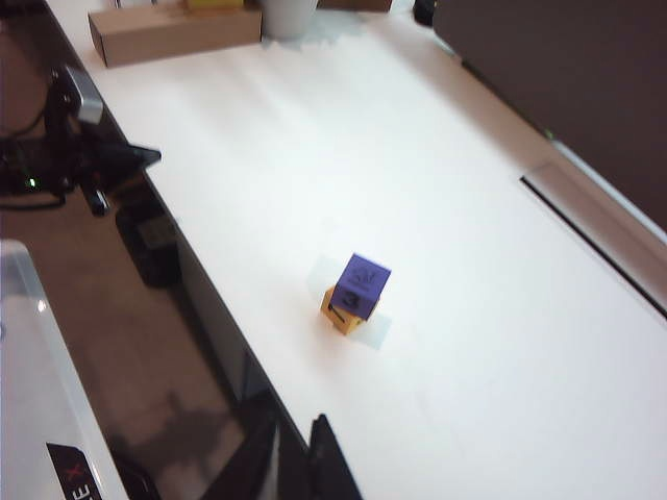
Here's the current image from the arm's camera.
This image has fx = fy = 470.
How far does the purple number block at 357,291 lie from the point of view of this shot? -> 532 mm.
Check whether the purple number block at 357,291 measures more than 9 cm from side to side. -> no
